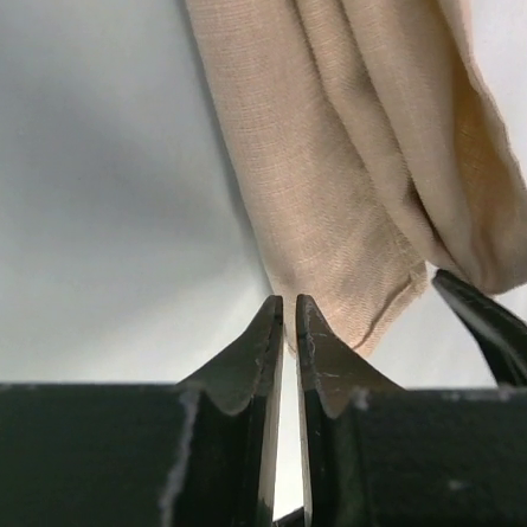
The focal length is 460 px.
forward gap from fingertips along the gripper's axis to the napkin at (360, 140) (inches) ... 2.1
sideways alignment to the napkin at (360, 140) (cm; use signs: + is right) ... +2.6
